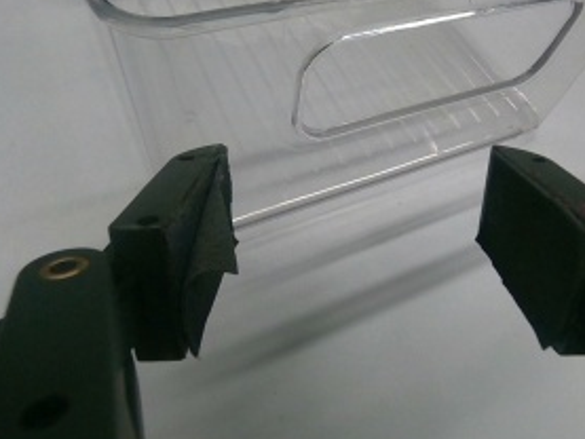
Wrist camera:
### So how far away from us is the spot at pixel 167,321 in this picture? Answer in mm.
80

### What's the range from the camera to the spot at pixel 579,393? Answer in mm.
132

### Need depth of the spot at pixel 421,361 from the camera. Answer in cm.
13.4

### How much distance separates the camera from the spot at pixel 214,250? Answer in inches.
3.8

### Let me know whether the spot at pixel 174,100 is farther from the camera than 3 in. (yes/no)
Yes

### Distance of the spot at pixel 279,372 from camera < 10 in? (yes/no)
Yes

